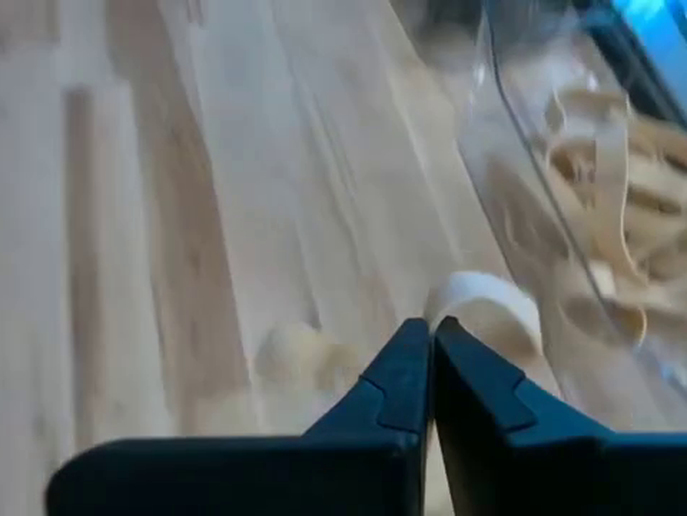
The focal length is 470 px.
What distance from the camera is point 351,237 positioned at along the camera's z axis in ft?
0.957

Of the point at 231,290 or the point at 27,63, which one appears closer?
the point at 231,290

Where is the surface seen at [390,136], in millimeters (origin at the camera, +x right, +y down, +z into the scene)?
(33, -84, 323)

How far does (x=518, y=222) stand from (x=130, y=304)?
9.17 inches

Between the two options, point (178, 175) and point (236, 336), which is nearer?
point (236, 336)

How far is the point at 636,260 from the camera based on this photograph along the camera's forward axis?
0.782 ft

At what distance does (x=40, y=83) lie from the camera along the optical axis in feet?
1.094

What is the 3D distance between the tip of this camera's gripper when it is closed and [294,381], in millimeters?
164

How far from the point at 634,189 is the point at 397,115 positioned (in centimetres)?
16.4

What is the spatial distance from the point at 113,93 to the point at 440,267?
0.250 m

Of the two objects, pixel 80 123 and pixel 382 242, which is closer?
pixel 382 242

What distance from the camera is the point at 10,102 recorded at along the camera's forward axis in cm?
32.6

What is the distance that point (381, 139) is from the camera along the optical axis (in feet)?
1.056

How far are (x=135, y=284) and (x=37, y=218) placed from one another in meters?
0.075

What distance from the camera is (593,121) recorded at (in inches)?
12.42

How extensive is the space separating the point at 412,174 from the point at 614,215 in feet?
0.424

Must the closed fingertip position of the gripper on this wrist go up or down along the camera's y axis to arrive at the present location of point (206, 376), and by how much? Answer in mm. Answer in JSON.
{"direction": "down", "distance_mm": 45}

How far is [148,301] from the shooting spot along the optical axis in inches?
10.77

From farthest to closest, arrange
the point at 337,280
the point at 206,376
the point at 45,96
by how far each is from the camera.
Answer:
the point at 45,96 → the point at 337,280 → the point at 206,376

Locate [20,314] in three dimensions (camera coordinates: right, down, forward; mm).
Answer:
(-175, 31, 270)

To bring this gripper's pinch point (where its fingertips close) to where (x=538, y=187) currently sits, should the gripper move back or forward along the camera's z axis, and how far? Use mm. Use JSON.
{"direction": "forward", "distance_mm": 139}

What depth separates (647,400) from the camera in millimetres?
251

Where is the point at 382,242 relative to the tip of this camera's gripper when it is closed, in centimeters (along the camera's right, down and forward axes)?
(0.4, -2.8, 18.3)

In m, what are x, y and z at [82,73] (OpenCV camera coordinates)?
(-0.179, -0.127, 0.338)

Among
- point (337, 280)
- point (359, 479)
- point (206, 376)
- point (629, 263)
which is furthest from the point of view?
point (337, 280)

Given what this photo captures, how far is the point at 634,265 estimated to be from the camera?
0.225 metres

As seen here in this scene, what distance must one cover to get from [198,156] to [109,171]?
0.054 meters
